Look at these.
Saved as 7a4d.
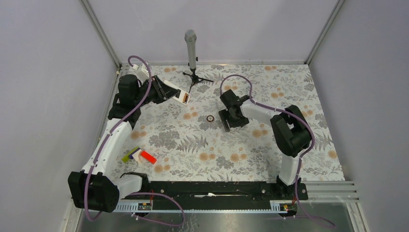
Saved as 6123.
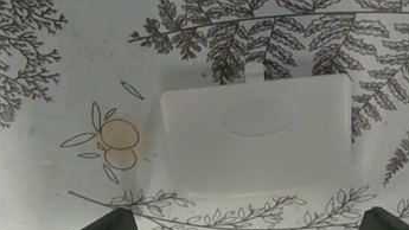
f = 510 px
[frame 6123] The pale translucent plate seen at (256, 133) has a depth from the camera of 14 cm.
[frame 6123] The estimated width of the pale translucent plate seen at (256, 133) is 5 cm.
